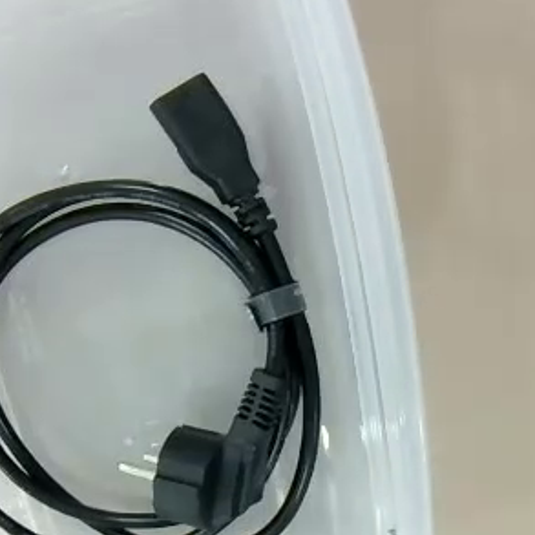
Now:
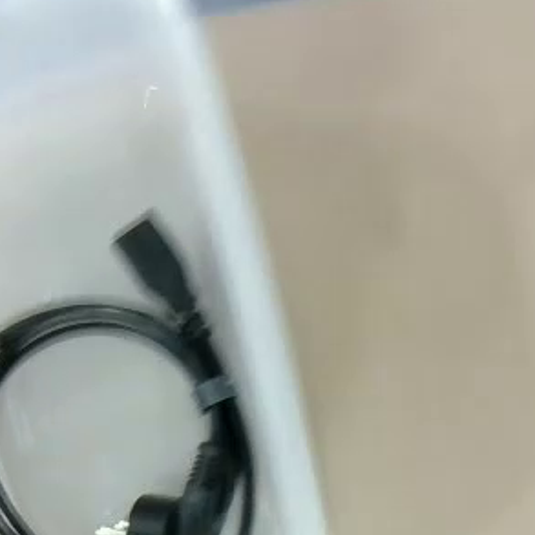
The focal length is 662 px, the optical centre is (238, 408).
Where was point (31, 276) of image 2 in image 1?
[46, 145]
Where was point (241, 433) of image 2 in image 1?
[308, 355]
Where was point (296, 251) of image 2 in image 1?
[386, 133]
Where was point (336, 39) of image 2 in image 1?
out of view
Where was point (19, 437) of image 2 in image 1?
[23, 344]
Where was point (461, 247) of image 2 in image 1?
out of view
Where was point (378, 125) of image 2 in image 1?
out of view
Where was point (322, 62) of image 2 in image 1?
out of view
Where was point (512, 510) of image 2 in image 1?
out of view
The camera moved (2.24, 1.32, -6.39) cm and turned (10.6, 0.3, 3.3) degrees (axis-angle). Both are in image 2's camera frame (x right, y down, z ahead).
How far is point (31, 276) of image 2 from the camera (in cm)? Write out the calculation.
Same point in image 1: (46, 145)
Lens distortion: too large to triangulate
Depth by eye ~ 31.8 cm
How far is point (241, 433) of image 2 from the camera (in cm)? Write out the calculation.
Same point in image 1: (308, 355)
Lens distortion: small
With the camera's turn undone = (308, 355) rotated by (-10.6, -0.3, -3.3) degrees = (305, 474)
Parallax in x = 305 - 241 = 64 px
Pixels from centre = 305 - 238 = 67 px
Depth = (focal length * move right - pixels from centre * move ahead) / parallax = (662 * 2.24 - 67 * (-6.39)) / 64 = (1482.88 - (-428.13)) / 64 = 1911.01 / 64 = 29.9 cm
